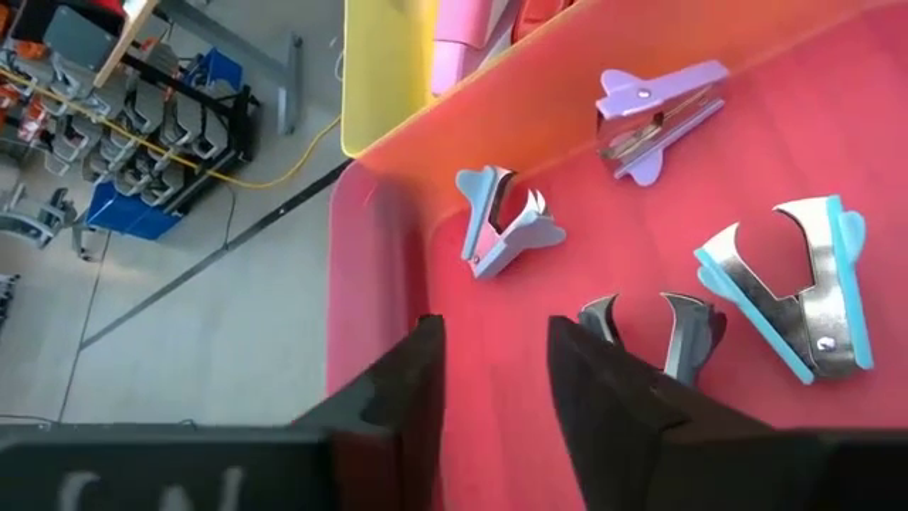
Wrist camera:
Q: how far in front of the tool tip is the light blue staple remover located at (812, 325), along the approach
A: 29 mm.
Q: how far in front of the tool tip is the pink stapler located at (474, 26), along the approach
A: 165 mm.
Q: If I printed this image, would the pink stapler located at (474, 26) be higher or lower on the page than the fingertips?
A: Higher.
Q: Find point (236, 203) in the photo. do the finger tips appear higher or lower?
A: Lower.
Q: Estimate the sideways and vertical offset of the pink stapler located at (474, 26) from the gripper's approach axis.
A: Left by 2 mm, up by 88 mm.
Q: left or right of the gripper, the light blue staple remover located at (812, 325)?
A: Right.
